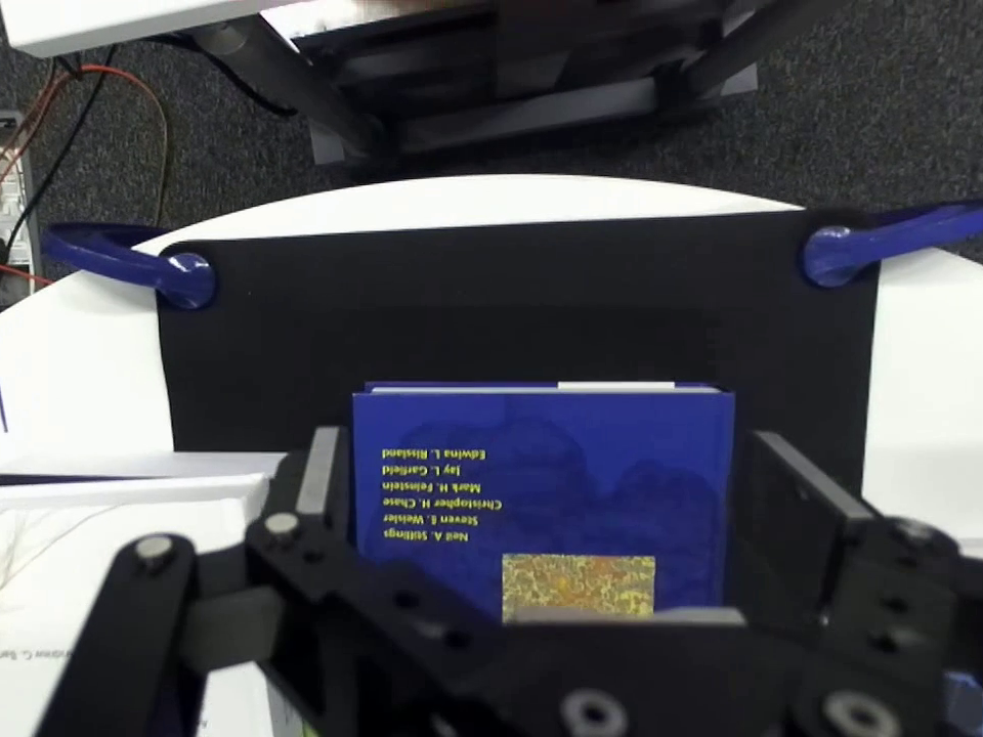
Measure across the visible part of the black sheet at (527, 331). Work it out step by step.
Physical size ≈ 37.0 cm
Edge pixels: (159, 308), (869, 353)
Apparent size = √((869 - 159)² + (353 - 308)²) = 711 px
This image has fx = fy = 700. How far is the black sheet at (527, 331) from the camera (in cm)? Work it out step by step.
Distance from the camera = focal length · physical size / apparent size = 700 · 37.0 / 711 = 36.4 cm
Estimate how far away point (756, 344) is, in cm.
35.6
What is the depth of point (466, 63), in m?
0.939
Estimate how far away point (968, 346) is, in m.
0.346
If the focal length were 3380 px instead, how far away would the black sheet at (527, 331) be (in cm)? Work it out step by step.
Distance from the camera = focal length · physical size / apparent size = 3380 · 37.0 / 711 = 175.9 cm
